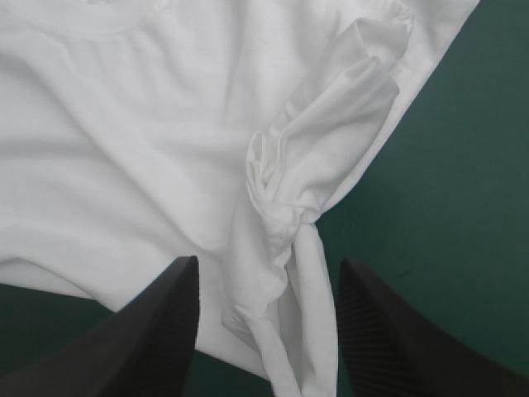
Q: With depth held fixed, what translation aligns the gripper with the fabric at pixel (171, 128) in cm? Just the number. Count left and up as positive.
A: [6.3, 0.9]
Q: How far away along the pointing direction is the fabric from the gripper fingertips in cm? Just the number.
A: 16.1
